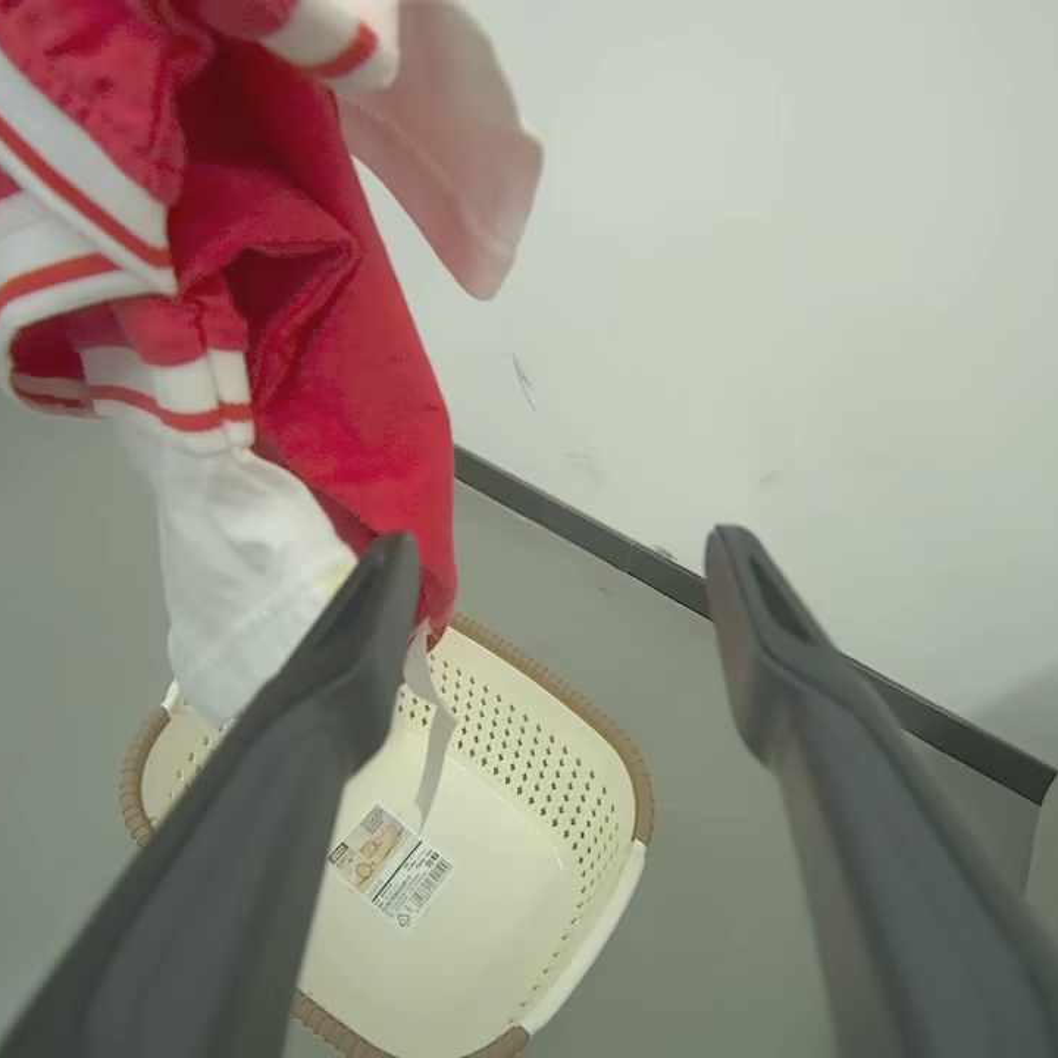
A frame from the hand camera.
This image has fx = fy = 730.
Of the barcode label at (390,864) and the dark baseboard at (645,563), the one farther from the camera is the dark baseboard.
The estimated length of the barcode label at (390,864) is 7.9 centimeters.
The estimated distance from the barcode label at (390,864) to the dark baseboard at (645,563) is 36.5 centimeters.
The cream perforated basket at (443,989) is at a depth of 47.3 centimeters.
